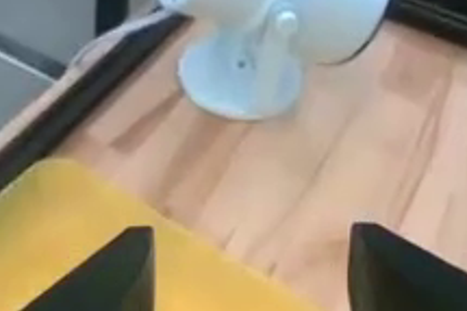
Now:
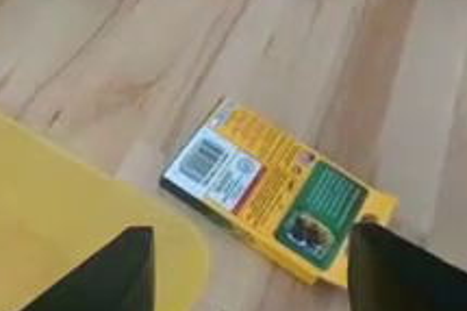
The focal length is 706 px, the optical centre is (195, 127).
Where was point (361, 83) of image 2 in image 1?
out of view
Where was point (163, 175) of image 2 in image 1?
out of view
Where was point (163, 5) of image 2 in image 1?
[353, 173]
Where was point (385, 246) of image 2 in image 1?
on the gripper
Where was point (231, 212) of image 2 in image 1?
out of view
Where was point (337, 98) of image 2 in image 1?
out of view
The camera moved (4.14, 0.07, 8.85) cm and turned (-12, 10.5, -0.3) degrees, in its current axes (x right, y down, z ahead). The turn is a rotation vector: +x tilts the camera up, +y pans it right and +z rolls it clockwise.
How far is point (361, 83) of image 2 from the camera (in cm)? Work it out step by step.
Same point in image 1: out of view, so can't triangulate
Depth ~ 47.0 cm
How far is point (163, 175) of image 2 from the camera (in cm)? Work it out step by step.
Same point in image 1: out of view, so can't triangulate
Depth ~ 38.3 cm
